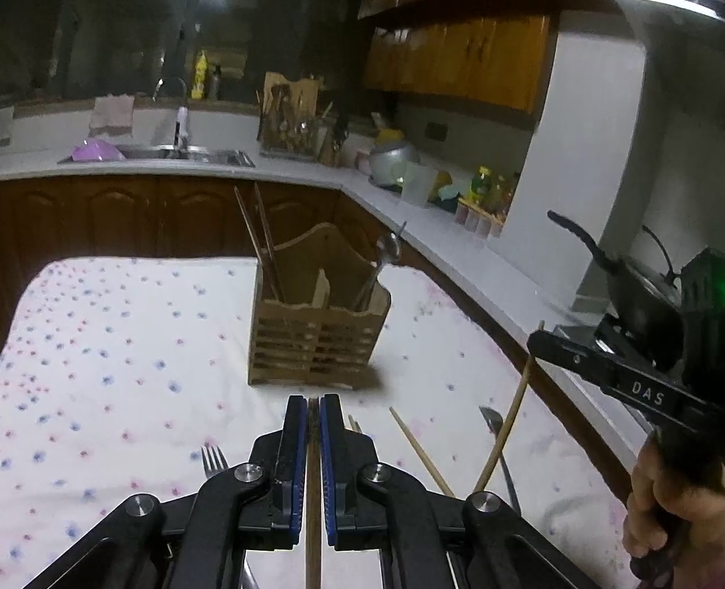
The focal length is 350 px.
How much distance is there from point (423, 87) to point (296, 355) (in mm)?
1368

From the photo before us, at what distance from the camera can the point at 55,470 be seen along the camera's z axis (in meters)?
0.198

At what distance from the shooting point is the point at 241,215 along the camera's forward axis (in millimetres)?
1285

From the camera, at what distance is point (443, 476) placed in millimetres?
352

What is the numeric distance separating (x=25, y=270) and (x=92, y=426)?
4.296ft

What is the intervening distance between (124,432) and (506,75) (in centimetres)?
128.8

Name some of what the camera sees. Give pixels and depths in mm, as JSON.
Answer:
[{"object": "desk", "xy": [126, 341], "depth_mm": 378}, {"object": "holder", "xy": [321, 335], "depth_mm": 387}]

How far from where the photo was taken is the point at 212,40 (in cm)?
138.4

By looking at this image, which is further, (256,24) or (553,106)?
(256,24)

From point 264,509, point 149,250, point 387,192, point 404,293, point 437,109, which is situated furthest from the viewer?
point 437,109

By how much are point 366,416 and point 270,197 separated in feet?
3.589

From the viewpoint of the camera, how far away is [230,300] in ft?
1.729

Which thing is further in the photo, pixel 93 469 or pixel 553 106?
pixel 553 106

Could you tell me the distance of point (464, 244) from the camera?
1.035 meters

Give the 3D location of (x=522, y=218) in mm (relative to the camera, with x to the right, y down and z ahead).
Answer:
(499, -234, 993)

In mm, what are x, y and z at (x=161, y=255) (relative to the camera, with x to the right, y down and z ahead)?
(-776, -163, 1215)

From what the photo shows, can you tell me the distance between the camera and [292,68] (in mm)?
1635

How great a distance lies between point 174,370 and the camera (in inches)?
14.47
